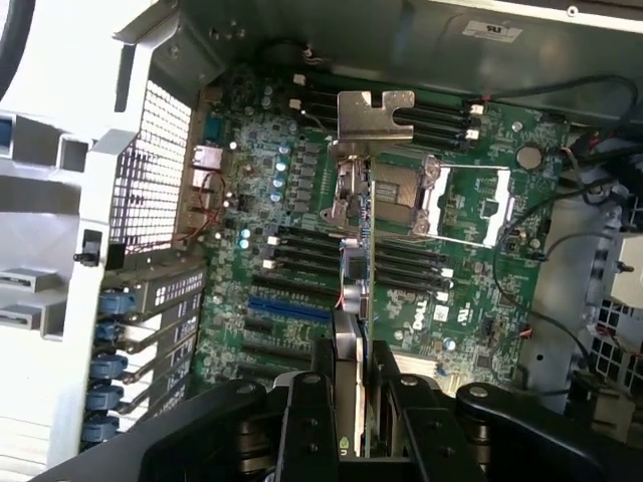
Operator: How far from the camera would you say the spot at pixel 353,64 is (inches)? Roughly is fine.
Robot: 12 inches from the camera.
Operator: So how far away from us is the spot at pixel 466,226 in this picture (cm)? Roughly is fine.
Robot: About 34 centimeters from the camera.
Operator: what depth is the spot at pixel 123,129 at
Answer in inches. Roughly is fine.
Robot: The spot at pixel 123,129 sits about 8 inches away.
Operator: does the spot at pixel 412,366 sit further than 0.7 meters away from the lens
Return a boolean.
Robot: false
